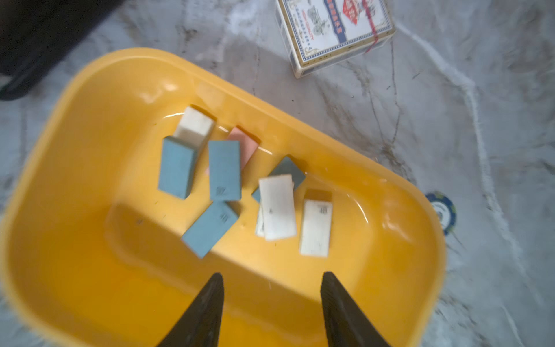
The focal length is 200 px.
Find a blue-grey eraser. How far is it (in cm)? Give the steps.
Position in the image: (214, 222)
Edges: (190, 248), (229, 206)
Apparent size = √((229 - 190)² + (248 - 206)²) = 57 px
Real size ≈ 4.5 cm
Distance from the camera = focal length × real size / apparent size = 200 × 4.5 / 57 = 15.8 cm
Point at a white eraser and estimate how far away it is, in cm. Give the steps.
Position in the image: (316, 213)
Edges: (301, 226), (330, 229)
Apparent size = √((330 - 301)² + (229 - 226)²) = 29 px
Real size ≈ 2.5 cm
Distance from the camera = focal length × real size / apparent size = 200 × 2.5 / 29 = 17.2 cm
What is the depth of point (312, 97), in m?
0.179
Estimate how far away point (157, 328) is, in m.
0.132
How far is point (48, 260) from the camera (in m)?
0.122
